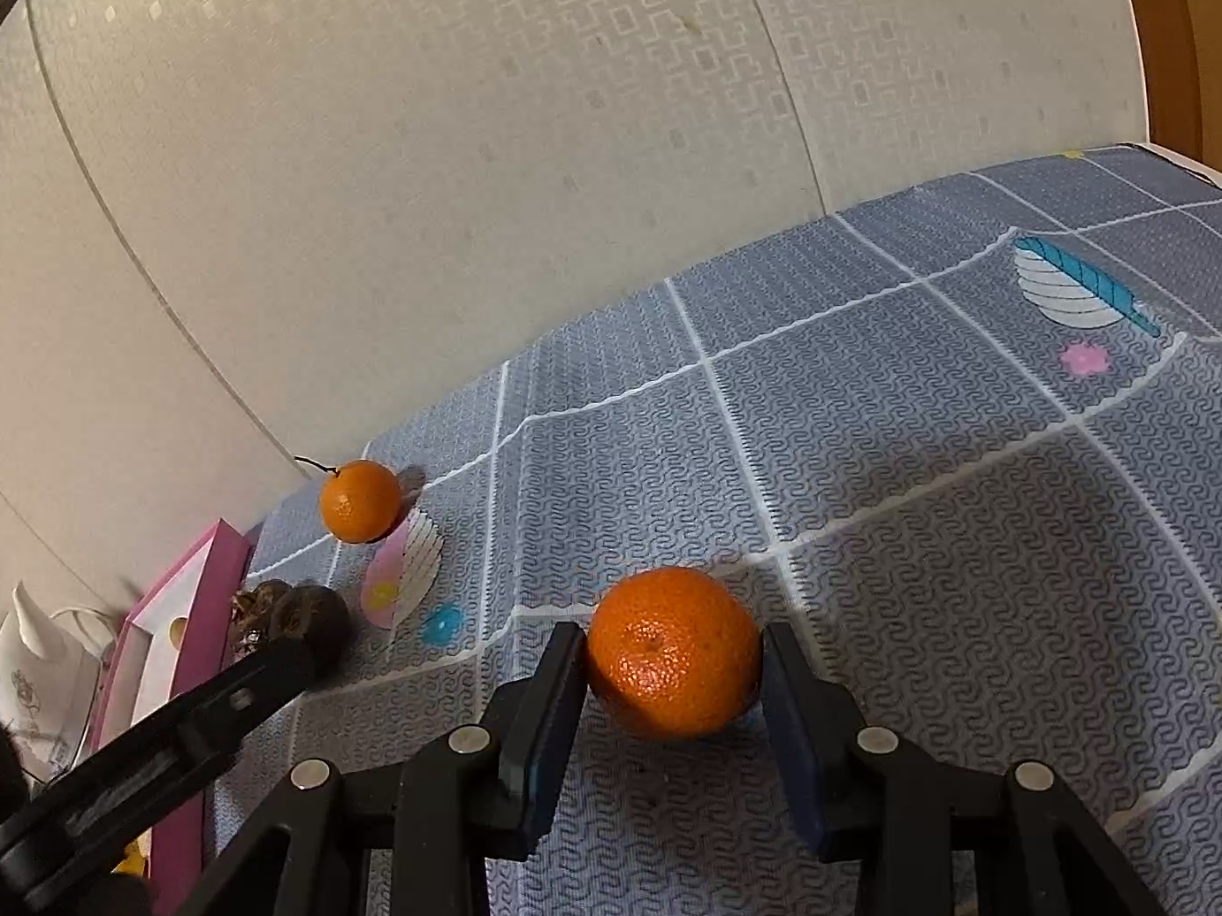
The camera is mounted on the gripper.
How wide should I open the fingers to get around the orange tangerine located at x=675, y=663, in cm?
3.6 cm.
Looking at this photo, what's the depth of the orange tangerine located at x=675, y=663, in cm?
10.1 cm.
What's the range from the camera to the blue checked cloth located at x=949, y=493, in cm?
14.0 cm.
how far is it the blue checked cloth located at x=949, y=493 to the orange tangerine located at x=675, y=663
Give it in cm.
9.2 cm.
